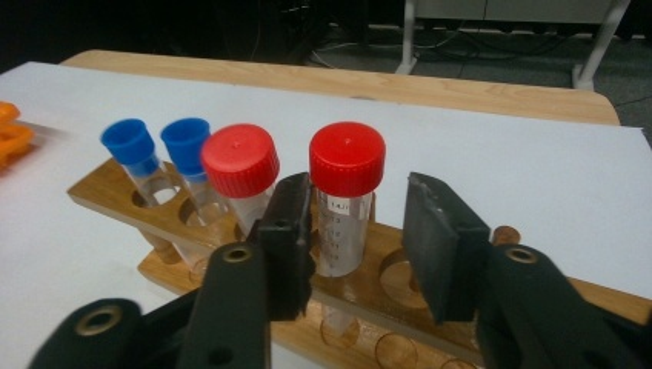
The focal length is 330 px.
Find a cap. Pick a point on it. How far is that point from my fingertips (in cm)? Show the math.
Where the fingertips would meet: pixel (351, 209), depth ≈ 11.2 cm
Cap: pixel (346, 143), depth ≈ 8.0 cm
Ahead = object depth - fingertip depth = 8.0 - 11.2 = -3.2 cm
Right of the fingertips ≈ -0.4 cm
Down from the fingertips ≈ -1.8 cm
Total distance = sqrt(ahead^2 + right^2 + down^2) = sqrt((-3.2)^2 + (-0.4)^2 + (-1.8)^2) = 3.7 cm
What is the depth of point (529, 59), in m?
1.604
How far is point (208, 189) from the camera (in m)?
0.127
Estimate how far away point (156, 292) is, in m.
0.213
